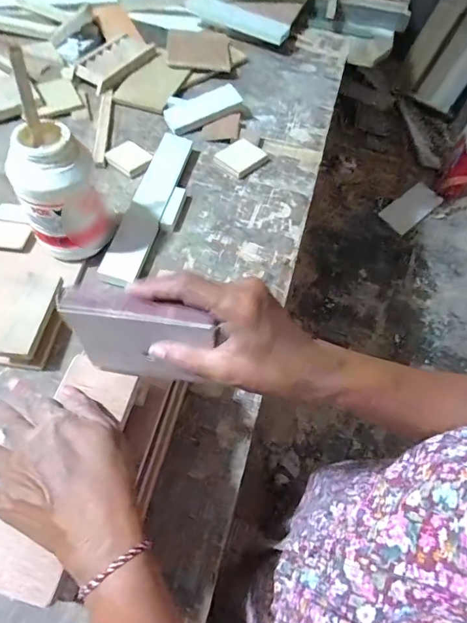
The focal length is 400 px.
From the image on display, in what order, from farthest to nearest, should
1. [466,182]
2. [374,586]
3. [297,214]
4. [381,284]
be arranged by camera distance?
[466,182]
[381,284]
[297,214]
[374,586]

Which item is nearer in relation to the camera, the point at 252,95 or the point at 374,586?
the point at 374,586

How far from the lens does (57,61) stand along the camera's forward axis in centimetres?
87.3

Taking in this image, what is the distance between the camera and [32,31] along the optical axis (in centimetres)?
93.5

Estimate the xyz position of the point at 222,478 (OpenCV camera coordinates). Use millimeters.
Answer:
(-12, 180, 427)

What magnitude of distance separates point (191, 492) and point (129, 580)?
192 mm

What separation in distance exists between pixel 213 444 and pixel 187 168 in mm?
472

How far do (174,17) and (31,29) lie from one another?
1.264 feet

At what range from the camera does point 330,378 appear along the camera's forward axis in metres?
0.260

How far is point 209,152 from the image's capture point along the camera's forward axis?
735mm

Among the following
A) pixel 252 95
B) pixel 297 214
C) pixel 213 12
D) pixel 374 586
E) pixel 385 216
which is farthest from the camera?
pixel 385 216

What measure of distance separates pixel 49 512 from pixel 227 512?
219mm

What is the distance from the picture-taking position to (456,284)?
1.853m

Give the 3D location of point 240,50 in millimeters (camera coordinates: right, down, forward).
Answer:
(16, -626, 967)

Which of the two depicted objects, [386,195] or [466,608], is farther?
[386,195]

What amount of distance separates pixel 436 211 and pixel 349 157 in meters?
0.745

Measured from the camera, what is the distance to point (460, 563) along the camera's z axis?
0.217 meters

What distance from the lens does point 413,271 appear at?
1.881 meters

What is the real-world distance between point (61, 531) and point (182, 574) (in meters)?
0.206

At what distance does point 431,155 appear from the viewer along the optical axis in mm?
2491

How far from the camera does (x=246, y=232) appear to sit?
63.3 cm

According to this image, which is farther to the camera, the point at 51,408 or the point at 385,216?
the point at 385,216

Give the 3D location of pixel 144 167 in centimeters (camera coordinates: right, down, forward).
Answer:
(-15.2, -24.4, 67.5)
